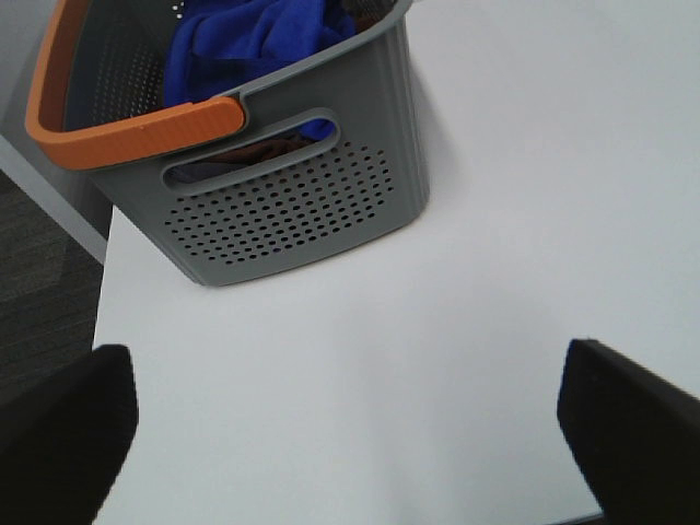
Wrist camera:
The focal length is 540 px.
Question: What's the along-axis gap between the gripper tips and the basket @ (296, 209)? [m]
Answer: Close to 0.286 m.

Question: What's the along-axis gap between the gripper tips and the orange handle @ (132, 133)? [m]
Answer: Close to 0.220 m.

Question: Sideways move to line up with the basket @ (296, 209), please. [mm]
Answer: 34 mm to the left, approximately.

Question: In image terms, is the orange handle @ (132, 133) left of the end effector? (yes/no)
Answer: yes

